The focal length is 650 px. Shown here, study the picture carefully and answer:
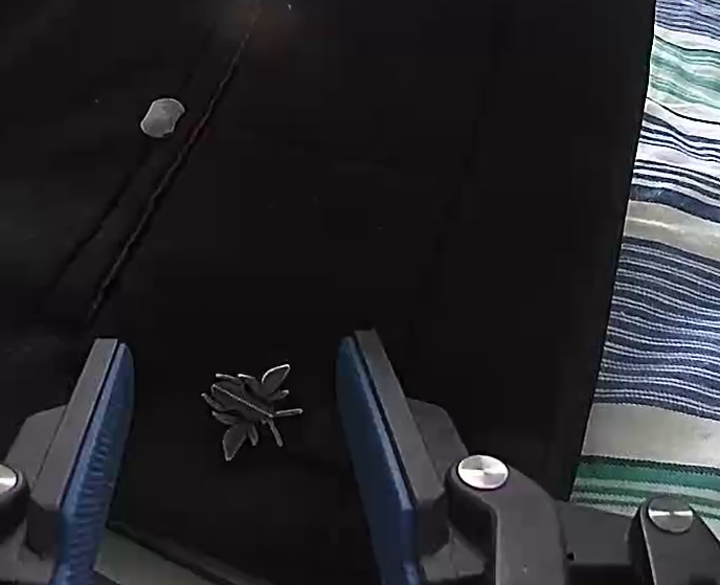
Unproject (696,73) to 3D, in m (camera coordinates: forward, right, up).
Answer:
(0.243, 0.152, 0.086)

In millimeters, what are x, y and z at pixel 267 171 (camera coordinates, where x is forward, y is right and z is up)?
(138, -20, 26)

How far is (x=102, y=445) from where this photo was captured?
89 millimetres

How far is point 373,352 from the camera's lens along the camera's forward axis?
0.369 ft

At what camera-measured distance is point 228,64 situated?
0.149m

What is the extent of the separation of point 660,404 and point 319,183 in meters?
0.101

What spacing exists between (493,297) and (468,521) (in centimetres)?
5.9

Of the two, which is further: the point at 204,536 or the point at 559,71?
the point at 559,71

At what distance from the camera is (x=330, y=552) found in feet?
0.378

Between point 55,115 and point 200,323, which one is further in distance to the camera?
point 55,115

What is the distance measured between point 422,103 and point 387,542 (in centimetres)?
9.5

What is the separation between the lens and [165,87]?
0.492 ft

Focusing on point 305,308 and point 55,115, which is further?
point 55,115

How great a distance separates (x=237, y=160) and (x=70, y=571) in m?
0.097

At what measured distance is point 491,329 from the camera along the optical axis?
0.421ft

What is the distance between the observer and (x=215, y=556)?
120 millimetres

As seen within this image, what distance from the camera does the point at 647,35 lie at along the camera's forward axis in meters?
0.138

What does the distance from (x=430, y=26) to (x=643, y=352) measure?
98 millimetres

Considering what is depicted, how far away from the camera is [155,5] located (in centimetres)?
16.1

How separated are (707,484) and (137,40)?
0.188 meters

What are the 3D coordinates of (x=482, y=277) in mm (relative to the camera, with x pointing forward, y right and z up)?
(130, 25, 3)
